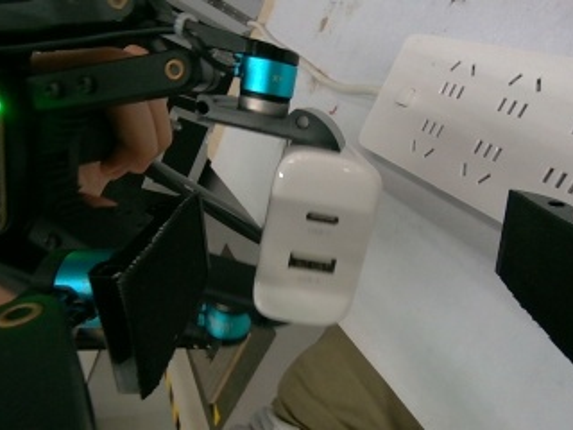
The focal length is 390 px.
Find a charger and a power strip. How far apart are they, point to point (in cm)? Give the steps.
Charger: at (326, 183), depth ≈ 11.2 cm
Power strip: at (495, 119), depth ≈ 21.2 cm
Gap across the image ≈ 10.4 cm
Depth gap = 21.2 - 11.2 = 10.0 cm
Total distance = √(gap across the image² + depth gap²) = √(10.4² + 10.0²) = 14.4 cm
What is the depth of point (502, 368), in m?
0.209
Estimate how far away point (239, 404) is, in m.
1.678
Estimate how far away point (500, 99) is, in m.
0.212
